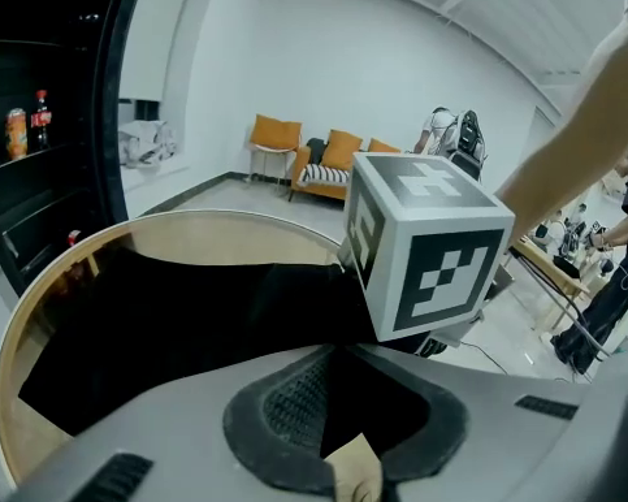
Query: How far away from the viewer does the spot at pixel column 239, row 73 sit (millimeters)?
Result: 1607 mm
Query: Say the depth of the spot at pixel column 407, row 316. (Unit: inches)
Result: 3 in
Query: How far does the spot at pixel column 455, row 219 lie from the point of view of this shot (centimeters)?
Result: 6 cm
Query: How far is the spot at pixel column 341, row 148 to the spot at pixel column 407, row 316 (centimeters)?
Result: 222 cm
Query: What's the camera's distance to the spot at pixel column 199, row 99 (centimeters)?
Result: 121 cm
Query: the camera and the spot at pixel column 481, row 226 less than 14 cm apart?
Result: Yes
